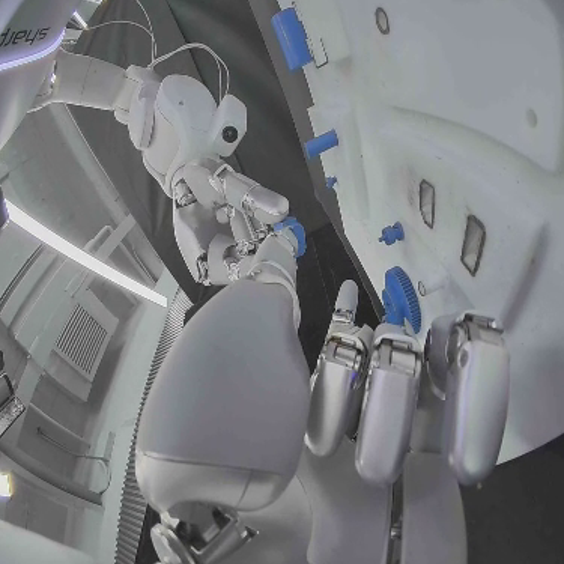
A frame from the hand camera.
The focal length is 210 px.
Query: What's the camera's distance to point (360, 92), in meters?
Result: Somewhere near 0.139 meters.
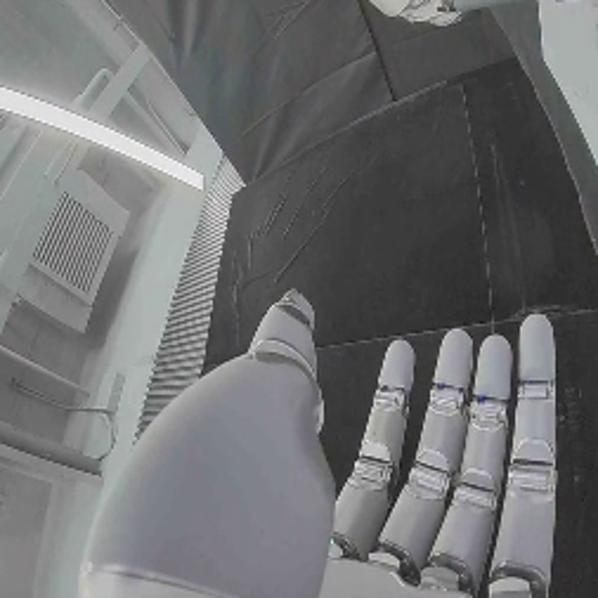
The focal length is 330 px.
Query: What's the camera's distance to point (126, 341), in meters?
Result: Somewhere near 2.017 meters.
